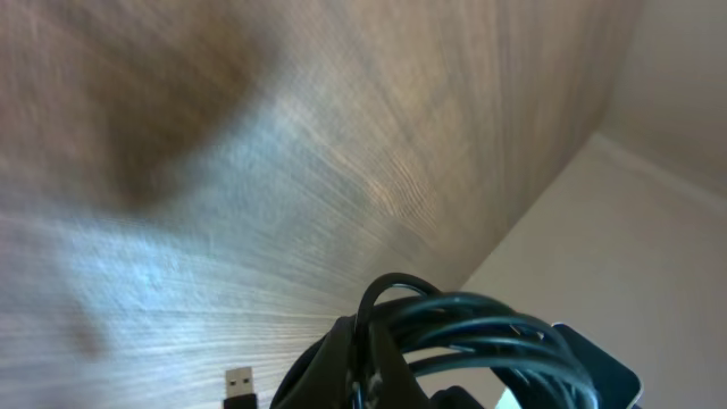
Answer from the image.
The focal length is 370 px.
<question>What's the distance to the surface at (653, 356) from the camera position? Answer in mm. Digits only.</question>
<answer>610</answer>
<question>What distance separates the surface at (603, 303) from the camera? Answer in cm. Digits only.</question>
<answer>65.5</answer>
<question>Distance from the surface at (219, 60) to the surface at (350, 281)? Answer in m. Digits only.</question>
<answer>0.249</answer>
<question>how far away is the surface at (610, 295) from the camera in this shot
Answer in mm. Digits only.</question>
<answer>654</answer>
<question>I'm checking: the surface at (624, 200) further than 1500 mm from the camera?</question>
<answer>No.</answer>
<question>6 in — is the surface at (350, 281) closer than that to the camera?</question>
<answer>No.</answer>
